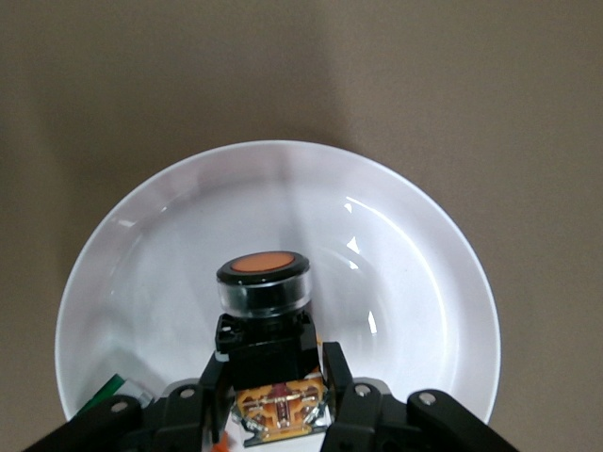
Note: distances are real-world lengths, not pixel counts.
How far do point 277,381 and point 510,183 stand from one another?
13.1 centimetres

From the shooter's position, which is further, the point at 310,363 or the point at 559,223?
the point at 559,223

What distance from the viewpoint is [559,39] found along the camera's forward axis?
0.511ft

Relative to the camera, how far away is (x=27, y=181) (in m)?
0.159

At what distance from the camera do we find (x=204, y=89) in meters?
0.156

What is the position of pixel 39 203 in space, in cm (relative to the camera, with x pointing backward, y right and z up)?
(-16.0, -11.7, 1.1)

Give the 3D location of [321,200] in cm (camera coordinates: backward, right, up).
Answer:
(-15.7, 0.8, 1.2)

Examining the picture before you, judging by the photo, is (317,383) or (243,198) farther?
(243,198)

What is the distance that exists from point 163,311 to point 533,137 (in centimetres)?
18.3

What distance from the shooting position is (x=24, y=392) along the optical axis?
0.559 feet

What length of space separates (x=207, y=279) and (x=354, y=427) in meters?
0.094

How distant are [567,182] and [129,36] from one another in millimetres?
203

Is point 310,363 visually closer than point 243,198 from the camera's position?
Yes

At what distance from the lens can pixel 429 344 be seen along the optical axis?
0.165 meters

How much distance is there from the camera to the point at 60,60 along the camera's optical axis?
6.04 inches

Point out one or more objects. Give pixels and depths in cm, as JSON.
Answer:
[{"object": "orange switch", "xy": [266, 312], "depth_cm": 12.3}]

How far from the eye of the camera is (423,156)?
16.1 centimetres

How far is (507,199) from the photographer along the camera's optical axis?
0.164 metres
